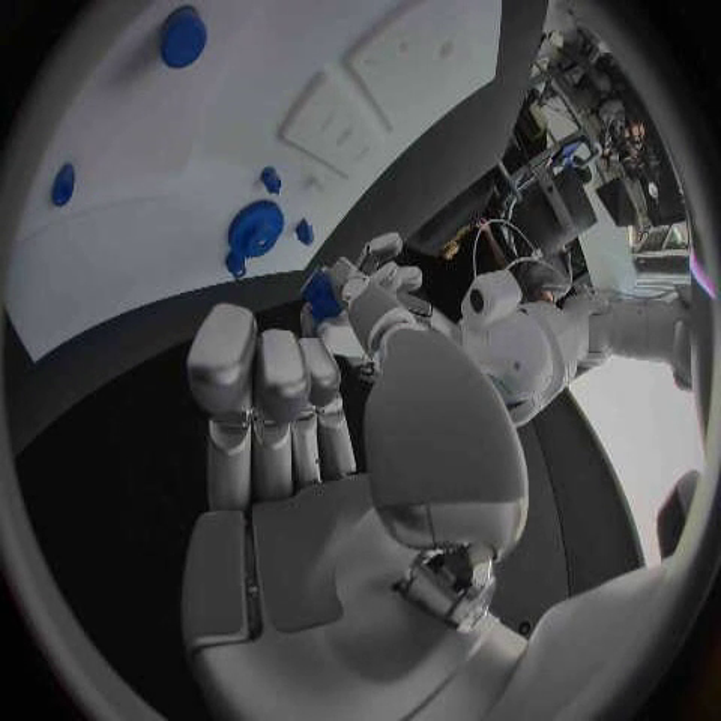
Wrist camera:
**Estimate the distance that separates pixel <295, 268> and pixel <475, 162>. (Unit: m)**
0.463 meters

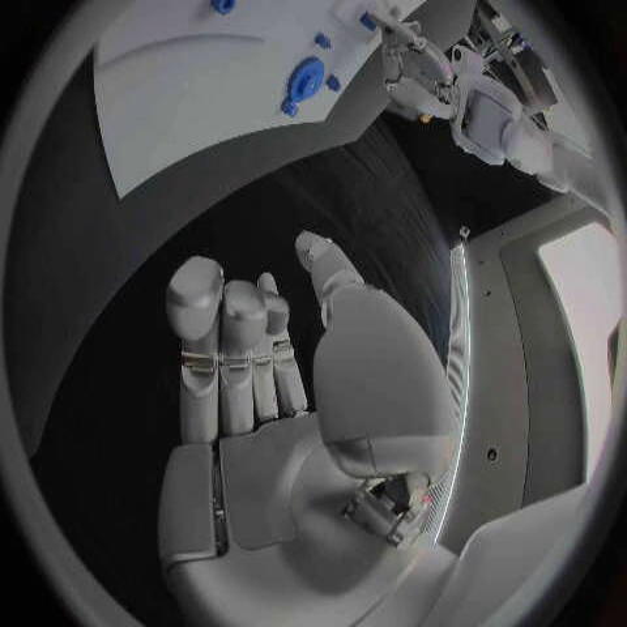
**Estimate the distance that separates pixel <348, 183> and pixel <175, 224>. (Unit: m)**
1.173 meters

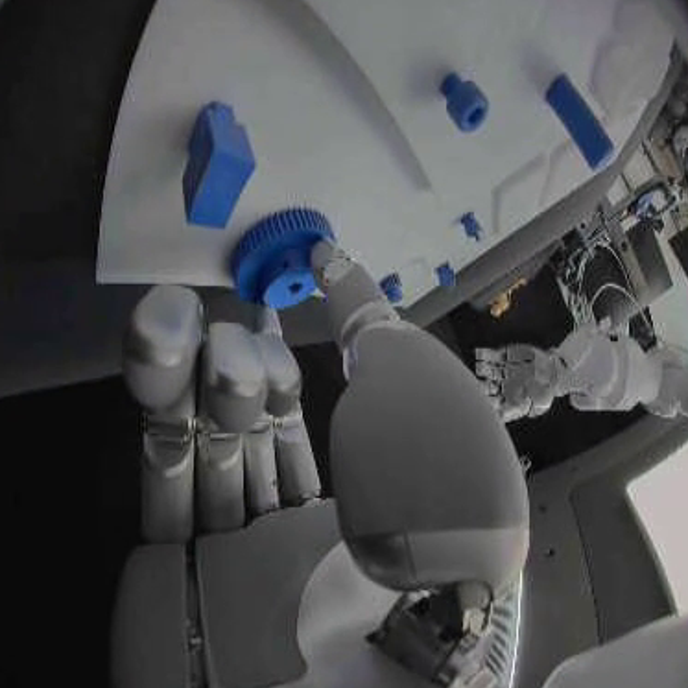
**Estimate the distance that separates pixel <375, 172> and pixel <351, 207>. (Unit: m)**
0.022 meters

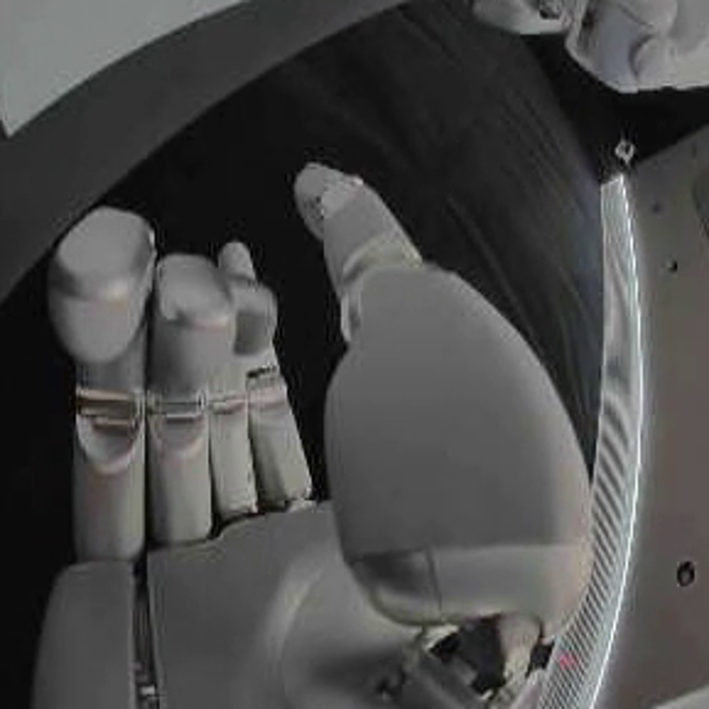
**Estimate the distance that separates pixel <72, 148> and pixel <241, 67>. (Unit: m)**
0.196 meters

